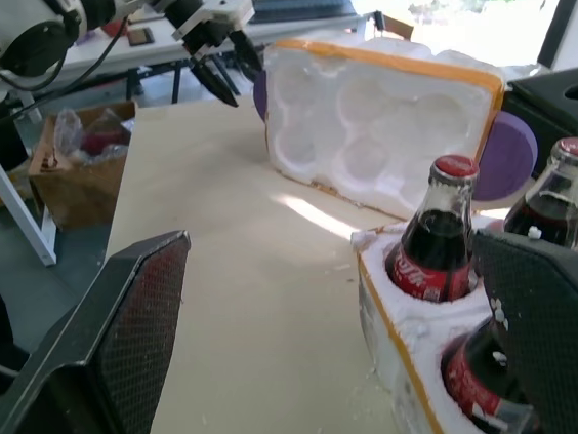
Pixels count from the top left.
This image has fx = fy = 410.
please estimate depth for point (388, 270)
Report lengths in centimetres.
Depth: 30.8 centimetres.

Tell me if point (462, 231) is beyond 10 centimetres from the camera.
yes

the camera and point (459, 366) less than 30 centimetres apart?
yes

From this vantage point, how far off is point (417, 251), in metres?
It's 0.277 metres away.

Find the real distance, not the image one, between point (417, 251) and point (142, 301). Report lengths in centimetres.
Somewhere around 23.6 centimetres.

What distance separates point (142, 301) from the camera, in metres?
I'd estimate 0.070 metres.

